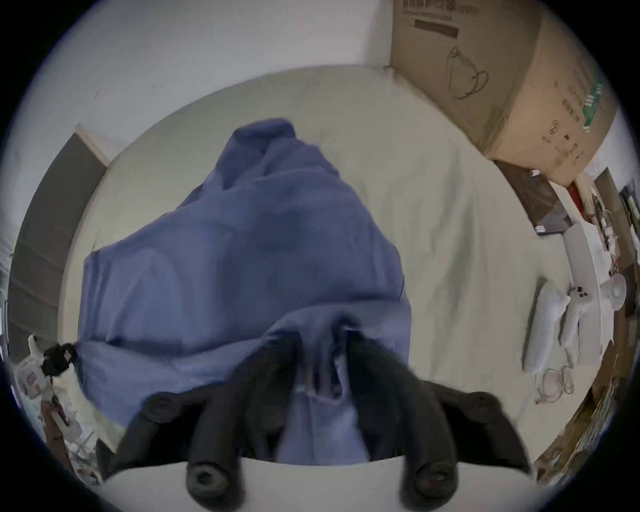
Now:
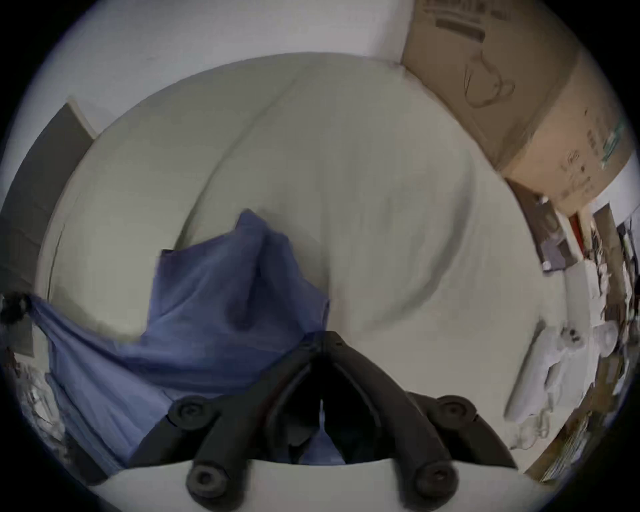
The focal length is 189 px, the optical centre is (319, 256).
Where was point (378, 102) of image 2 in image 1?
[375, 110]
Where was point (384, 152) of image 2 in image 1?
[386, 152]
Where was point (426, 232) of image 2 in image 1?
[426, 206]
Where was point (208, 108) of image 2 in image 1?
[231, 130]
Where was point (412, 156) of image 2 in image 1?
[408, 151]
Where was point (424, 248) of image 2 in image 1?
[426, 218]
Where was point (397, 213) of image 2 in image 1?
[403, 196]
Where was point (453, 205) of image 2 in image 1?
[445, 184]
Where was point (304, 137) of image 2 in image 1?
[324, 148]
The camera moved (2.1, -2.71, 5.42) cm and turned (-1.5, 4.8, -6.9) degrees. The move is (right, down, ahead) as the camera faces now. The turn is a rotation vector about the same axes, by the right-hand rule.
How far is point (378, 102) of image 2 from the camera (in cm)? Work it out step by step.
In image 1: (375, 110)
Lens distortion: too large to triangulate
Depth by eye ≈ 22.0 cm
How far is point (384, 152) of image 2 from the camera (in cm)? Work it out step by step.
In image 1: (386, 152)
Lens distortion: too large to triangulate
Depth by eye ≈ 17.4 cm
